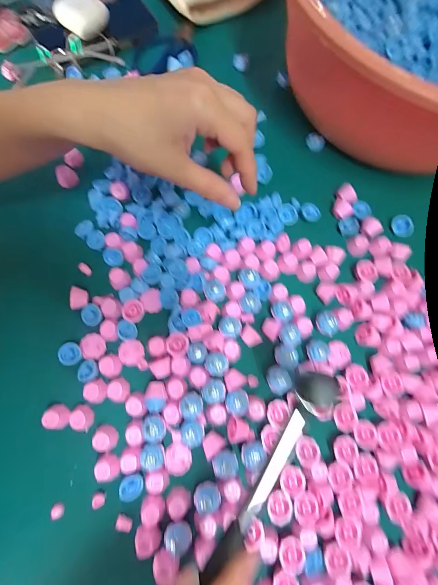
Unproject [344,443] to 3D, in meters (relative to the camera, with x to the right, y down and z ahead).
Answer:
(0.110, 0.132, 0.251)

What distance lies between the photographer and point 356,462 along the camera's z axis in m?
0.25

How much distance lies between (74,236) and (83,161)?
0.09m

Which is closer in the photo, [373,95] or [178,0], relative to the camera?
[373,95]

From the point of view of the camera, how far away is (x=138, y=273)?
287 millimetres

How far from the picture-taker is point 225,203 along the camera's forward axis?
21.8 centimetres

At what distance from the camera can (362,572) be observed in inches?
8.97

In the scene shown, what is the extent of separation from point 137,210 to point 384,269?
0.27 metres

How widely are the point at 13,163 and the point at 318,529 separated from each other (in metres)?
0.38

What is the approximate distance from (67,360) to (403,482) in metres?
0.32

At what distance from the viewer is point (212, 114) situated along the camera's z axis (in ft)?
0.57

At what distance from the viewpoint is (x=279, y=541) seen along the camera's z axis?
0.763ft

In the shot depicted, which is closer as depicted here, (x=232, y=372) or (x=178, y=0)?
(x=232, y=372)

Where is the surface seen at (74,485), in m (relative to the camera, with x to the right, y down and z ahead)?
(-0.122, 0.163, 0.242)

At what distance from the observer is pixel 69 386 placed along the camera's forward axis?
10.53 inches

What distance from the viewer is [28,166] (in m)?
0.23

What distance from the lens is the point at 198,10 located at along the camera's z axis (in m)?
0.36

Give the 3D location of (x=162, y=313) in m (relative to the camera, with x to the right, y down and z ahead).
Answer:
(-0.056, 0.020, 0.284)

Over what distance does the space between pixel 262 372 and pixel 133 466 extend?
13.9 cm

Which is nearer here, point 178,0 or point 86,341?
point 86,341

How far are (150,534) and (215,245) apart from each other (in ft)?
0.83
